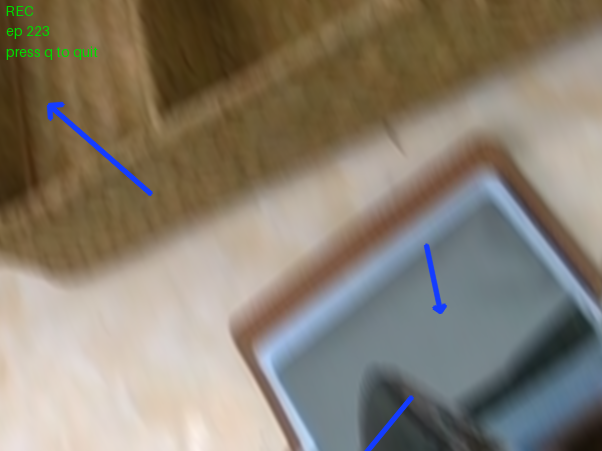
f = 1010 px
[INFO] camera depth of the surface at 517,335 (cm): 28
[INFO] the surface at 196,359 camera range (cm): 35
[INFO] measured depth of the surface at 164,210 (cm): 34
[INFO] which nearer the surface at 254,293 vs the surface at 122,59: surface at 254,293
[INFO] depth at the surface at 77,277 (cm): 38
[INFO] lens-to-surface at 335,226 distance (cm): 33
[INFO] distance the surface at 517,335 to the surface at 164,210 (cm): 12
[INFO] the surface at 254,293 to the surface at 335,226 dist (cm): 4
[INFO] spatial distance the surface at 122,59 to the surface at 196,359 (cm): 13
